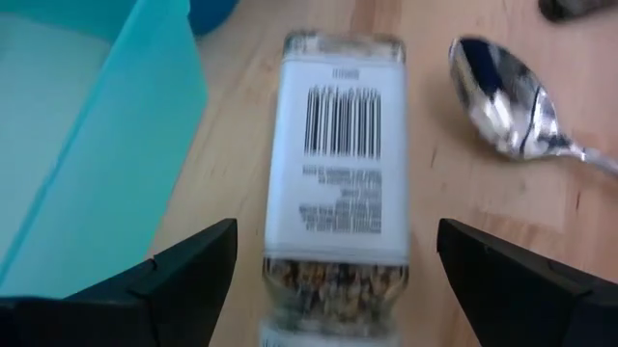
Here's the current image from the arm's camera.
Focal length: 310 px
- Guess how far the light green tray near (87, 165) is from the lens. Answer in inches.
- Around 3.0in.
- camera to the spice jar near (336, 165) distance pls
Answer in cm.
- Maybe 9.0cm.
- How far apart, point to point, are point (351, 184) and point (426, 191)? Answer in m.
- 0.058m or so.
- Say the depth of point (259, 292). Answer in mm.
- Maybe 123mm.
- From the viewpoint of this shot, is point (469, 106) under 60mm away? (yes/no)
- no
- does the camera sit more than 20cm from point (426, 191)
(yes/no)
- no
